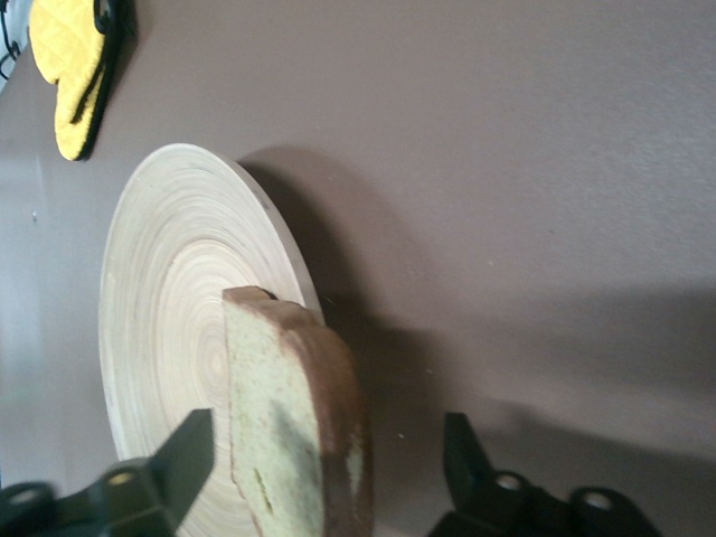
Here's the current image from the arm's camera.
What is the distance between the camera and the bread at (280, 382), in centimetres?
The bread at (280, 382) sits about 16.6 centimetres away.
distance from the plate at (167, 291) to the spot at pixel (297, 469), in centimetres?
Best guess: 23.6 centimetres.
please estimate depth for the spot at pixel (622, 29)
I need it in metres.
About 0.142 metres.
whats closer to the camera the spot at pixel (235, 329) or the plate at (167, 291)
The spot at pixel (235, 329) is nearer.
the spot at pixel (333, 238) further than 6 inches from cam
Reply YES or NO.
YES
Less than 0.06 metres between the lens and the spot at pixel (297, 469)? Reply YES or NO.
NO
